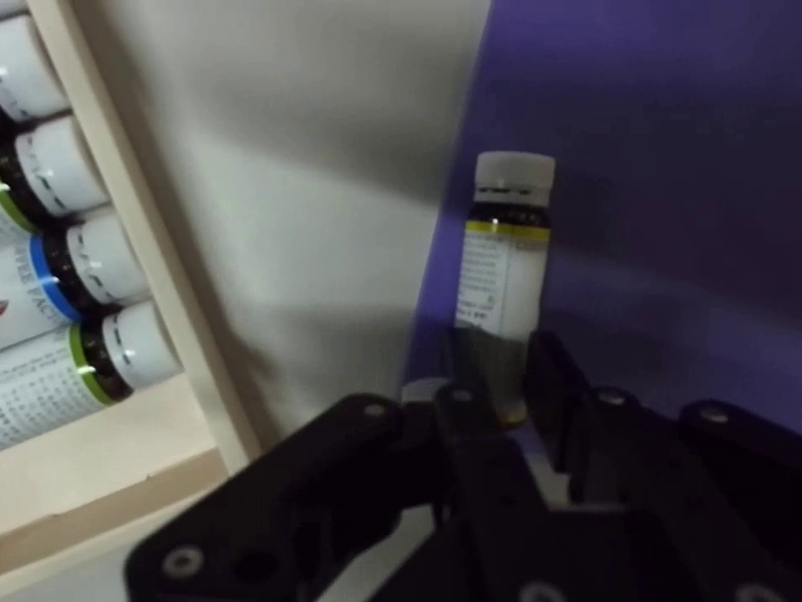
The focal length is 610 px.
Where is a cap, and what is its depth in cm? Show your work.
Location: (139, 345)
Edge pixels: (122, 309), (154, 384)
Span in the image = √((154 − 122)² + (384 − 309)²) = 82 px
True span ≈ 2.1 cm
Depth = focal length × true span / span in the image = 610 × 2.1 / 82 = 15.6 cm
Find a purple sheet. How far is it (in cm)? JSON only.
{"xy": [725, 114], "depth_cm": 19.9}
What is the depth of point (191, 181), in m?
0.173
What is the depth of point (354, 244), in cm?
18.5
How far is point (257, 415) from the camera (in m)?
0.187
